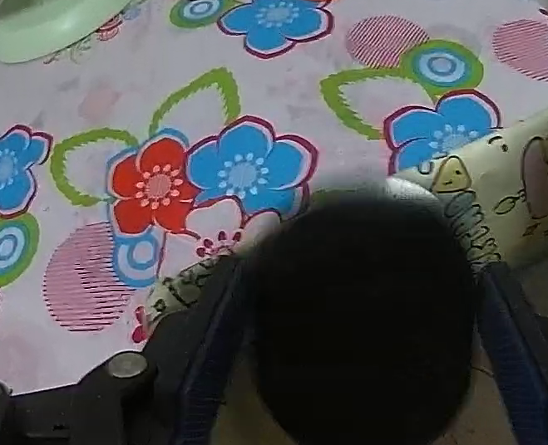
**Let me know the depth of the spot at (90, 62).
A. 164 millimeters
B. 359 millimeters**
B

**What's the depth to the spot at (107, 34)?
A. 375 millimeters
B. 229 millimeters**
A

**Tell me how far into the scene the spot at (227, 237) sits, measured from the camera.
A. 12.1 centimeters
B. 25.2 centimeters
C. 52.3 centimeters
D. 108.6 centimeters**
B

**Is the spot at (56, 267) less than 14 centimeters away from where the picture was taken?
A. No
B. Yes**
A

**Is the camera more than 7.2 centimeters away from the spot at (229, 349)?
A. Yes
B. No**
A

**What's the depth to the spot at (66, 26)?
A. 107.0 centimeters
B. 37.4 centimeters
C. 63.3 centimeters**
B

